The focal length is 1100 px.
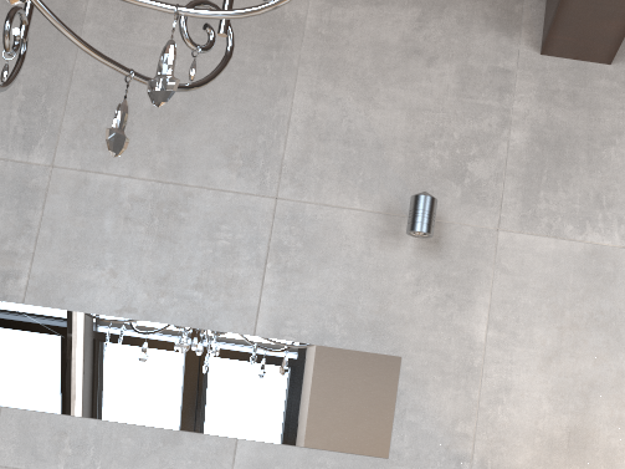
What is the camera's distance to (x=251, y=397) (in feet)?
13.4

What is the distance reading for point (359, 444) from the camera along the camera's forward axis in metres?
4.05

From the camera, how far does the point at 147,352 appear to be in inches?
163

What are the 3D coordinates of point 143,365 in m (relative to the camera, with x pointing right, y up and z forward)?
(-0.62, -0.48, 4.13)

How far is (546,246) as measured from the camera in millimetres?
4209

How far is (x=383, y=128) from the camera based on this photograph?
4330mm

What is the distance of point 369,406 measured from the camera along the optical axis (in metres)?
4.08

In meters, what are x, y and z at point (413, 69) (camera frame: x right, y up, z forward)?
(0.40, 0.66, 4.39)

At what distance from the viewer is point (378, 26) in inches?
174

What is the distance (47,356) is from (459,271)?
1.56 m

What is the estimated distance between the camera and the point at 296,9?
4452 mm

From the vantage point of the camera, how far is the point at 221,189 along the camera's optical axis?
429cm

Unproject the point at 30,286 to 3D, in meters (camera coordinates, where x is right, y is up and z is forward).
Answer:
(-1.05, -0.20, 4.22)

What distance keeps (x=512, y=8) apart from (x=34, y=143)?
197cm

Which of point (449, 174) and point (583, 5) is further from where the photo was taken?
point (449, 174)

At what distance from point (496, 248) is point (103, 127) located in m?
1.59

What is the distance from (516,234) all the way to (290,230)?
34.4 inches

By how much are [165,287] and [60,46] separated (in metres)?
1.06

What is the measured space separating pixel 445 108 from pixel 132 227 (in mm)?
1300

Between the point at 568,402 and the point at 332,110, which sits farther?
the point at 332,110
